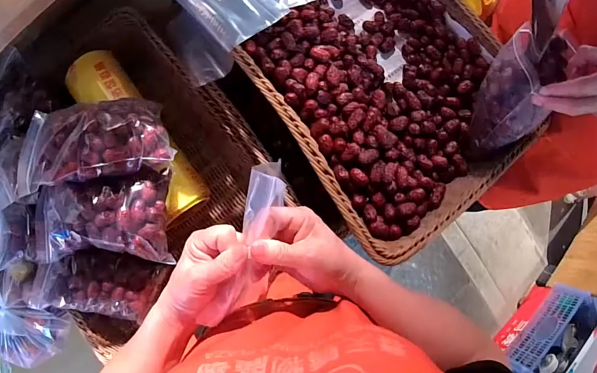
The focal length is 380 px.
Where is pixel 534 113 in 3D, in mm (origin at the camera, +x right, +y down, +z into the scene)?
(295, -88, 391)

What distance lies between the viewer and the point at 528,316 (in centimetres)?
122.4

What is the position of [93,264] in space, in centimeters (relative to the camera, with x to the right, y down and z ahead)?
(-28.0, 11.0, 45.6)

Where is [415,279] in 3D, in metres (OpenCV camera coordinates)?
(0.438, 0.336, 1.316)

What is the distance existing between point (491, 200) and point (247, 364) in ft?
2.186

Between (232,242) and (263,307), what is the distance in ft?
0.330

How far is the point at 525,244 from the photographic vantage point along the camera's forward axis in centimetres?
137.5

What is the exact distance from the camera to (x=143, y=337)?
32.2cm

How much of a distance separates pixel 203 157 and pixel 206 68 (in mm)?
149

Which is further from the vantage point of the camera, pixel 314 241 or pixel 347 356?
pixel 314 241

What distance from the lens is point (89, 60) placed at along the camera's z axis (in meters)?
0.497

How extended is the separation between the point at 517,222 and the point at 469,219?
27.7 cm

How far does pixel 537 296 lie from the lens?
1275 mm

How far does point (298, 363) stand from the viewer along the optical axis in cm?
26.6

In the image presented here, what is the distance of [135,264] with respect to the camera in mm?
489

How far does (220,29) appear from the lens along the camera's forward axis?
493mm

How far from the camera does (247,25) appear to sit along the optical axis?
499mm

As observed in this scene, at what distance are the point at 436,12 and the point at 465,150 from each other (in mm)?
243

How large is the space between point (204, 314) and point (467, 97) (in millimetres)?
502
